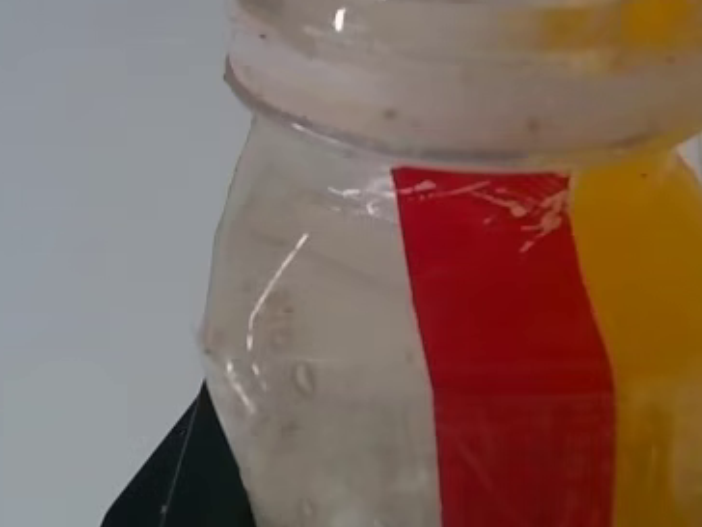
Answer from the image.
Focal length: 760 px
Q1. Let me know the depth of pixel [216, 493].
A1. 2.6 in

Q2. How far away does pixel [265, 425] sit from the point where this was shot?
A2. 2.5 in

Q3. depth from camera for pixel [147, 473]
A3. 2.7 in

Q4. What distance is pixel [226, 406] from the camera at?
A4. 2.6 in

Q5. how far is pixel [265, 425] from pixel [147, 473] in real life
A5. 0.5 in

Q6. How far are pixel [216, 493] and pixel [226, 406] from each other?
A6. 0.3 in

